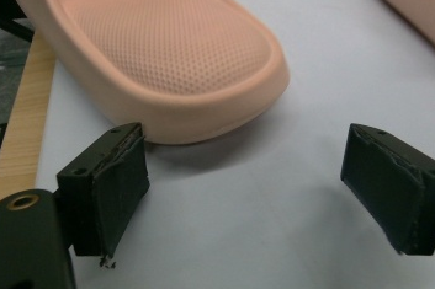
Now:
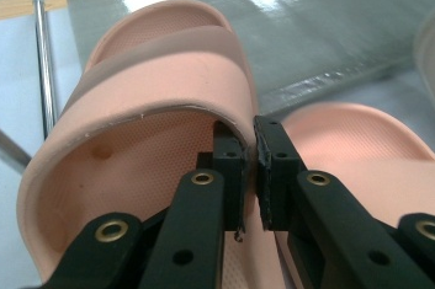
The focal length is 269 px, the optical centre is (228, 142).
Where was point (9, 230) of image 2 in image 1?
out of view
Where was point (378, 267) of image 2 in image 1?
on the gripper
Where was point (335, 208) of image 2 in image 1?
on the gripper
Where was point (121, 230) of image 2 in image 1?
on the gripper
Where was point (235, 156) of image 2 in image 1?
on the gripper
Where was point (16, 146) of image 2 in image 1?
out of view
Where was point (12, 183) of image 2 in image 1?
out of view
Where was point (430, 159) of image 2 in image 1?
out of view
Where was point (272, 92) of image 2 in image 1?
out of view
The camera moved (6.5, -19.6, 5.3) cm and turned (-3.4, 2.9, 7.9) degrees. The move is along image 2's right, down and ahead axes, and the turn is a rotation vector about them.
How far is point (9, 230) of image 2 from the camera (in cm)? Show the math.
In image 1: out of view, so can't triangulate
Estimated depth ≈ 15.9 cm
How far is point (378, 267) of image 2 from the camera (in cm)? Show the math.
In image 1: it moves with the camera, so can't triangulate
Estimated depth ≈ 4.7 cm
